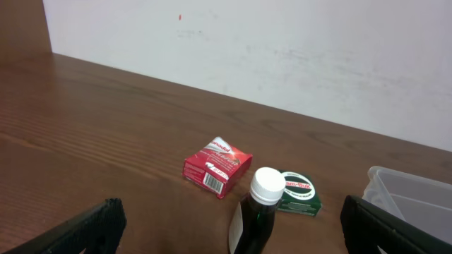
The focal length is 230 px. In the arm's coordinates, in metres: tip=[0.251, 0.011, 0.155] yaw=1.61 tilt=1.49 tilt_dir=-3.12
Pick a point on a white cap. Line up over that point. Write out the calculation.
White cap: at (269, 180)
Going straight down, the gripper lands: below the picture
Gap right in the picture ≈ 0.051 m
Gap up in the picture ≈ 0.087 m
Picture right, in the arm's axes = (cos(yaw), sin(yaw)) = (cos(1.61), sin(1.61)) = (-0.039, 0.999)
Picture up, in the arm's axes = (-sin(yaw), cos(yaw)) = (-0.999, -0.039)
Move = gap right × picture right + gap up × picture up = 0.051 × (-0.039, 0.999) + 0.087 × (-0.999, -0.039) = (-0.089, 0.048) m
Goal = tip + move = (0.251, 0.011) + (-0.089, 0.048) = (0.162, 0.059) m
Length of the move = √((-0.089)² + 0.048²) = 0.101 m
Lined up to begin with (within 0.02 m)? 0.101 ≥ 0.02, so no
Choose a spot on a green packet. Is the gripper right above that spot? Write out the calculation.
Green packet: at (300, 200)
Going straight down, the gripper lands: below the picture
Gap right in the picture ≈ 0.135 m
Gap up in the picture ≈ 0.156 m
Picture right, in the arm's axes = (cos(yaw), sin(yaw)) = (cos(1.61), sin(1.61)) = (-0.039, 0.999)
Picture up, in the arm's axes = (-sin(yaw), cos(yaw)) = (-0.999, -0.039)
Move = gap right × picture right + gap up × picture up = 0.135 × (-0.039, 0.999) + 0.156 × (-0.999, -0.039) = (-0.161, 0.129) m
Goal = tip + move = (0.251, 0.011) + (-0.161, 0.129) = (0.090, 0.140) m
Length of the move = √((-0.161)² + 0.129²) = 0.206 m
Lined up (within 0.02 m)? 0.206 ≥ 0.02, so no
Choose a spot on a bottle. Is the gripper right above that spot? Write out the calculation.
Bottle: at (253, 219)
Going straight down, the gripper lands: below the picture
Gap right in the picture ≈ 0.047 m
Gap up in the picture ≈ 0.076 m
Picture right, in the arm's axes = (cos(yaw), sin(yaw)) = (cos(1.61), sin(1.61)) = (-0.039, 0.999)
Picture up, in the arm's axes = (-sin(yaw), cos(yaw)) = (-0.999, -0.039)
Move = gap right × picture right + gap up × picture up = 0.047 × (-0.039, 0.999) + 0.076 × (-0.999, -0.039) = (-0.078, 0.044) m
Goal = tip + move = (0.251, 0.011) + (-0.078, 0.044) = (0.173, 0.055) m
Length of the move = √((-0.078)² + 0.044²) = 0.090 m
Lined up (within 0.02 m)? 0.090 ≥ 0.02, so no
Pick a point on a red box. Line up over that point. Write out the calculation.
Red box: at (215, 166)
Going straight down, the gripper lands: below the picture
Gap right in the picture ≈ 0.013 m
Gap up in the picture ≈ 0.182 m
Picture right, in the arm's axes = (cos(yaw), sin(yaw)) = (cos(1.61), sin(1.61)) = (-0.039, 0.999)
Picture up, in the arm's axes = (-sin(yaw), cos(yaw)) = (-0.999, -0.039)
Move = gap right × picture right + gap up × picture up = 0.013 × (-0.039, 0.999) + 0.182 × (-0.999, -0.039) = (-0.182, 0.006) m
Goal = tip + move = (0.251, 0.011) + (-0.182, 0.006) = (0.069, 0.017) m
Length of the move = √((-0.182)² + 0.006²) = 0.182 m
Lined up to begin with (within 0.02 m)? 0.182 ≥ 0.02, so no
